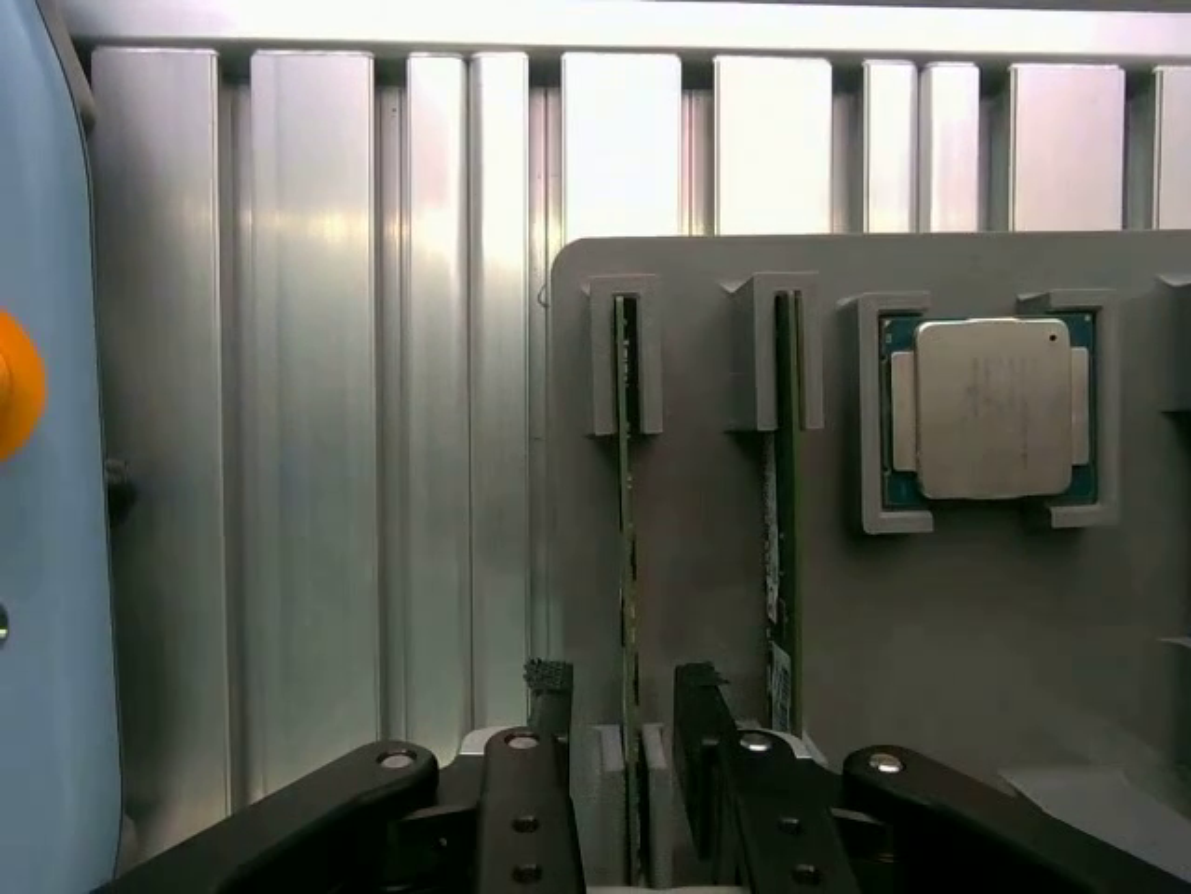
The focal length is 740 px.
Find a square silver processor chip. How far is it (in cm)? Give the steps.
Pixel: (994, 408)
Opposite edges: (993, 319), (993, 498)
Size in the image = 498 - 319 = 179 px
Actual size ≈ 4.3 cm
Depth = focal length · actual size / size in the image = 740 · 4.3 / 179 = 17.8 cm
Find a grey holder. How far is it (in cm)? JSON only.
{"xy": [933, 615], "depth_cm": 18.9}
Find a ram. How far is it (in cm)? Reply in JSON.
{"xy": [629, 542], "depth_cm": 16.8}
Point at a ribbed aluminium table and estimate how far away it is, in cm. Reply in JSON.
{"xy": [335, 466], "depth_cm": 19.0}
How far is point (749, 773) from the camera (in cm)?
9.5
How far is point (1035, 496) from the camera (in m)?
0.18
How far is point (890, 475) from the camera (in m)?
0.18
